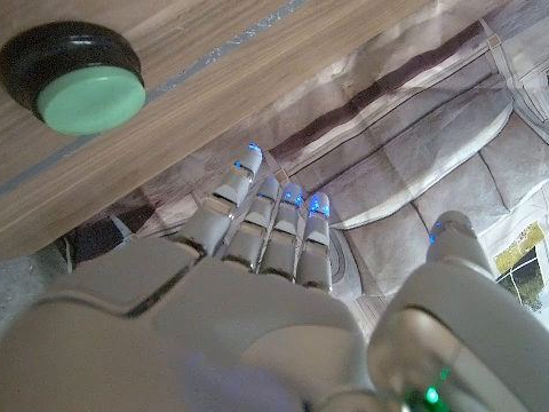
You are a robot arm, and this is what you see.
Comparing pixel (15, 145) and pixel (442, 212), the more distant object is pixel (442, 212).
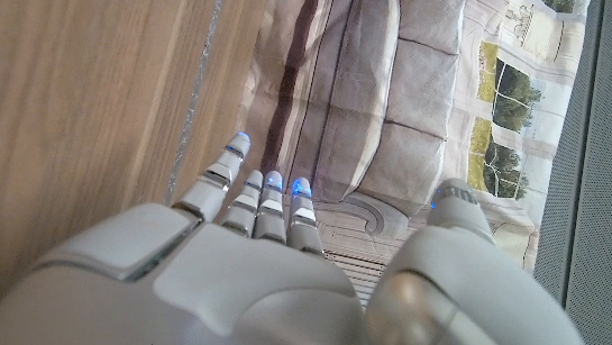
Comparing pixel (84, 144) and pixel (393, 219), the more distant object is pixel (393, 219).
